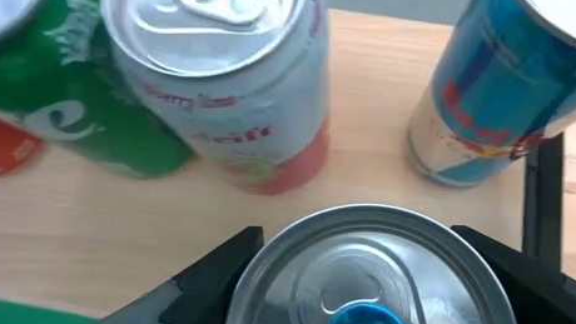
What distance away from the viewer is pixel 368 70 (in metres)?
0.234

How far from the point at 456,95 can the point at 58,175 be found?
21.0cm

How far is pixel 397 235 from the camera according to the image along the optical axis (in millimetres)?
74

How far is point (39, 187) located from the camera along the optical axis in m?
0.234

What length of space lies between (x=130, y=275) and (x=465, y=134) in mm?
176

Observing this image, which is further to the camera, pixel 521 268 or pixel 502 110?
pixel 502 110

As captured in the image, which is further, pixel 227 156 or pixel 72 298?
pixel 72 298

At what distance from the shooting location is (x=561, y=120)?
0.382ft

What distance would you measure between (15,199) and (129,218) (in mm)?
65

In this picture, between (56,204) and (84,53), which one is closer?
(84,53)

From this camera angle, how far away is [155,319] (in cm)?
6.1

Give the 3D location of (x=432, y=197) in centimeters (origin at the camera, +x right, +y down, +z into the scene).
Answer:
(7.7, 1.8, 20.9)

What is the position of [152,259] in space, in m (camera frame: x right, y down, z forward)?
(-0.070, 0.051, 0.217)

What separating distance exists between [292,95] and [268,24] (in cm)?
2.1

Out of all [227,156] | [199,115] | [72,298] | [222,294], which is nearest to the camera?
[222,294]

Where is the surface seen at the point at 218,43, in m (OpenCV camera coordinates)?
(-0.018, -0.031, 0.109)

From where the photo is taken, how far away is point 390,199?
8.31 inches

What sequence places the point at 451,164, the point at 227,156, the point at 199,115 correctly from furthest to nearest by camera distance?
the point at 451,164, the point at 227,156, the point at 199,115

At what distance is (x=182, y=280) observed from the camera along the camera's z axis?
0.075 m

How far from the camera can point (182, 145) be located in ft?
0.677

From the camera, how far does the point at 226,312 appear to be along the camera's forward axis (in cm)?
7.1

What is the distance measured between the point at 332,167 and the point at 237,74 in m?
0.121

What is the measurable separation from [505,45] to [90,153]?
0.158m
